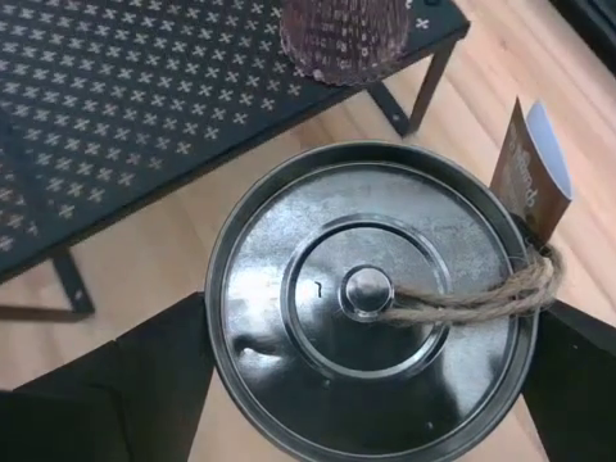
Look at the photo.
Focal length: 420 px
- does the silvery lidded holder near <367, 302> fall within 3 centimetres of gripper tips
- Yep.
